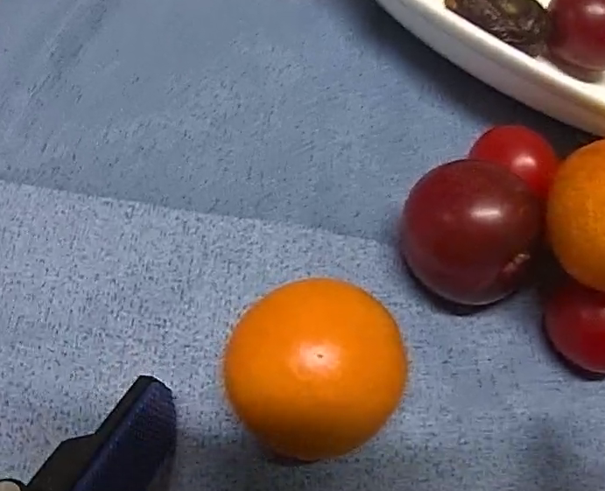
Depth estimate for point (487, 488), please. In centimetres, please. Leave out the unit. 11.7
does the camera sit more than 8 cm from point (193, 316)
Yes or no? yes
How much distance separates the camera from point (573, 340)? In centimetres, please. Leave out the unit. 13.0
